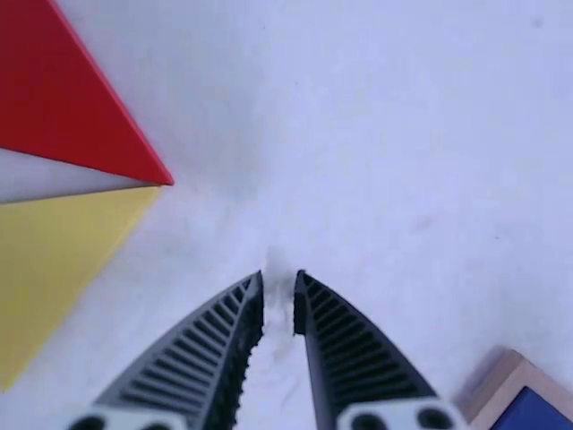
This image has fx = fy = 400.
the red triangle seen at (63, 99)–the point at (278, 150) distance (cm): 8
measured depth of the red triangle seen at (63, 99) (cm): 14
measured depth of the point at (218, 167) (cm): 15
the point at (481, 390) depth value (cm): 18
est. distance the point at (180, 88) to the point at (481, 390) (cm): 18
the point at (460, 179) distance from lens (cm): 16
depth to the point at (218, 59) (cm): 15
